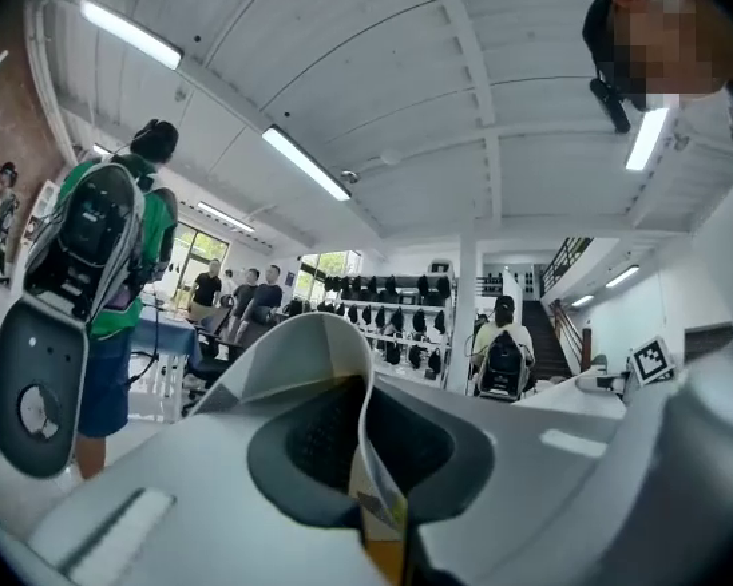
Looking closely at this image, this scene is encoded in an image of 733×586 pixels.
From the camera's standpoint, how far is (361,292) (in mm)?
2955

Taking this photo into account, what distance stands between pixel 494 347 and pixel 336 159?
2.45 metres

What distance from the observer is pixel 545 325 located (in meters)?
5.18

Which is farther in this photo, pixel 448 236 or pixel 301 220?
pixel 301 220

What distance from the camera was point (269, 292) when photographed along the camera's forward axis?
8.941 feet

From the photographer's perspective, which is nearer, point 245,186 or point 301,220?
point 245,186

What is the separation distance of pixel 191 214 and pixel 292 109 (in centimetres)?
405.0

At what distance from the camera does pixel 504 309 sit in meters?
1.38

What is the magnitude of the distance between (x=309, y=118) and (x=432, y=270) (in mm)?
2262

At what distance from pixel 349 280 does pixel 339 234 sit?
4.959 feet

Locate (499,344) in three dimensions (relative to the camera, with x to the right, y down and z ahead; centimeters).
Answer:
(90.8, 36.2, 122.3)

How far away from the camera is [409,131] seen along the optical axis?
1.57 metres

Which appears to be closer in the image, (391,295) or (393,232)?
(391,295)

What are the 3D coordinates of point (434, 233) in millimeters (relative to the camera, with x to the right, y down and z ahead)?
(1087, -953, 3066)

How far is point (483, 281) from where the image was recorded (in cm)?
841.5

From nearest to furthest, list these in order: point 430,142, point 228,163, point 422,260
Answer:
point 430,142
point 228,163
point 422,260

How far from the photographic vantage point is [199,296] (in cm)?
279.7

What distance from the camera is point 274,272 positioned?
9.286ft

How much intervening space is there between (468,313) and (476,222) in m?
1.37

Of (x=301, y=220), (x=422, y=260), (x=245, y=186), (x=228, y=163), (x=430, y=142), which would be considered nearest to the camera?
(x=430, y=142)

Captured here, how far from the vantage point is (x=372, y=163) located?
6.786 feet

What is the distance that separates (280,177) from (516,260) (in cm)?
962.1

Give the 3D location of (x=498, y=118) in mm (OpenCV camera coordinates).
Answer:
(1131, -1474, 1185)
